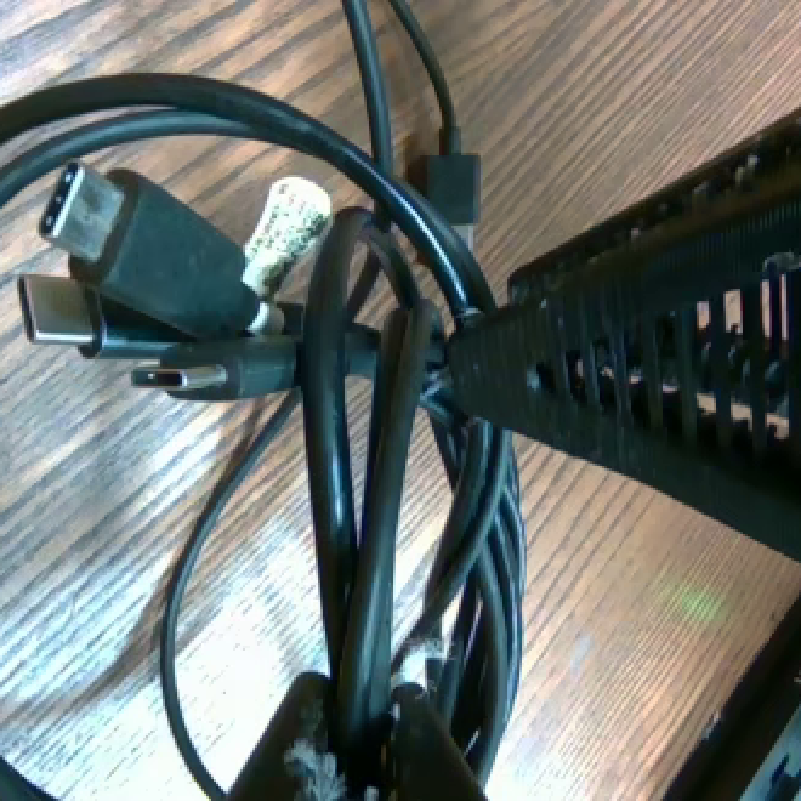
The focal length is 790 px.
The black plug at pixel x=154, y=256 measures 1.9 cm across.
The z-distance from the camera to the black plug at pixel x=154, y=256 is 12.8 cm.
